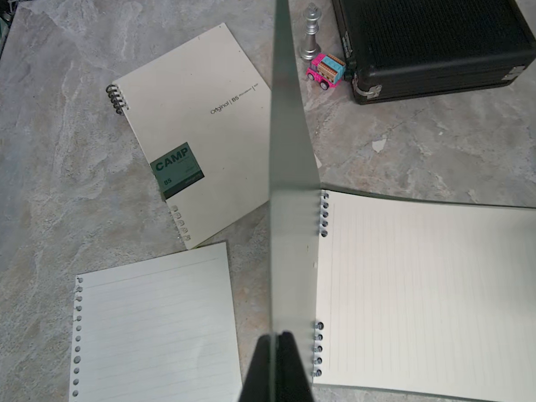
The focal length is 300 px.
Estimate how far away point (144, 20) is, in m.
0.482
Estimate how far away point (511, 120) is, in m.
0.381
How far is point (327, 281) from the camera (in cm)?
32.9
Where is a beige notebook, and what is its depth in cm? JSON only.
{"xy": [193, 103], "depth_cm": 42.1}
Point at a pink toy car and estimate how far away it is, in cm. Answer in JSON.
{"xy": [327, 68], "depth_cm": 38.6}
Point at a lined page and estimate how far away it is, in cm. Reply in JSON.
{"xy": [160, 381], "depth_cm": 30.7}
